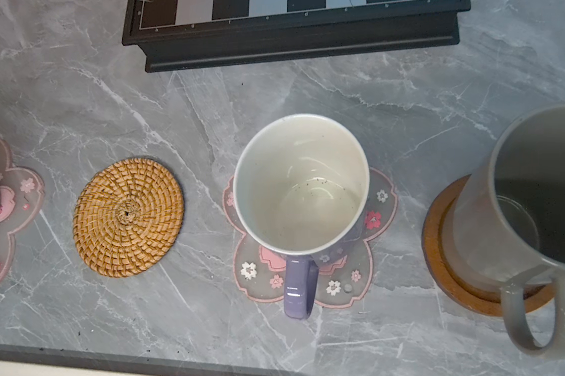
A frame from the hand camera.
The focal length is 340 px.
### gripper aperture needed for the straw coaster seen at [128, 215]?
10.6 cm.

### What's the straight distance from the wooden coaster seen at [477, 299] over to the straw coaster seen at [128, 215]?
30.8 cm.

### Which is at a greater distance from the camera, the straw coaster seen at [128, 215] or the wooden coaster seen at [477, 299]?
The straw coaster.

